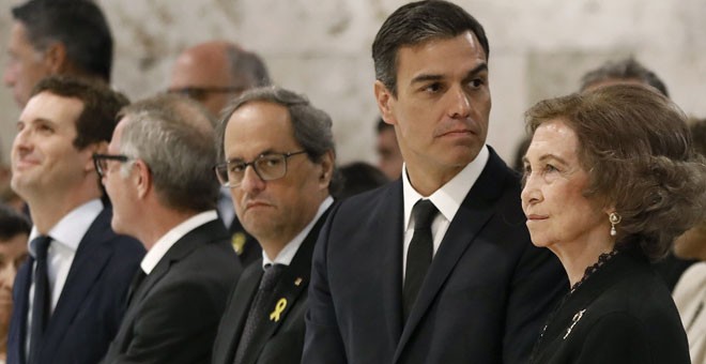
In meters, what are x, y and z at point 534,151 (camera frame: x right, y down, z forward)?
(0.44, -0.07, 6.91)

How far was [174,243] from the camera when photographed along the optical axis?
9742mm

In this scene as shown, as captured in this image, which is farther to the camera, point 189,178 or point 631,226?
point 189,178

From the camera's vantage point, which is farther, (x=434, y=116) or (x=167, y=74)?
(x=167, y=74)

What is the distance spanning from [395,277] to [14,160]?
3.62 m

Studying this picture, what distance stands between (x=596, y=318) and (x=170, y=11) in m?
9.90

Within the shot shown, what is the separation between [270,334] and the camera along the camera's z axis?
342 inches

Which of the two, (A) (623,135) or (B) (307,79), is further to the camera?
(B) (307,79)

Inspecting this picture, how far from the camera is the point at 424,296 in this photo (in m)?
7.36

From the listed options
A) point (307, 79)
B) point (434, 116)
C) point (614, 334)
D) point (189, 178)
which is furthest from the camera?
point (307, 79)

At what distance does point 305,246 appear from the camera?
8.99 m

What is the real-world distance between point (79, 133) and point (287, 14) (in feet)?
16.6

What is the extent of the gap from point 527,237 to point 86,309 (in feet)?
10.6

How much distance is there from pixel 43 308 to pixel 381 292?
3.17 m

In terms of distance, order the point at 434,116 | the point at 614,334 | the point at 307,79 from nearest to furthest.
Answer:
the point at 614,334
the point at 434,116
the point at 307,79

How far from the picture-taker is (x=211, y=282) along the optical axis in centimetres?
942

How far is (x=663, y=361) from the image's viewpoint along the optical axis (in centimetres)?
636

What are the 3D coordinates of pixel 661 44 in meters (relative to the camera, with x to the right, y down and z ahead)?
(1.62, -0.72, 14.98)

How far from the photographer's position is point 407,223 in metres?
7.87

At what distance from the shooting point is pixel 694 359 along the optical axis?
29.1ft

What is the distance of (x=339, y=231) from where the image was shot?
8.15m

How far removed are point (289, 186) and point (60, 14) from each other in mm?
4431

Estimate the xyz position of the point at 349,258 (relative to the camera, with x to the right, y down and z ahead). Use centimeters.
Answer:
(-1, 21, 795)
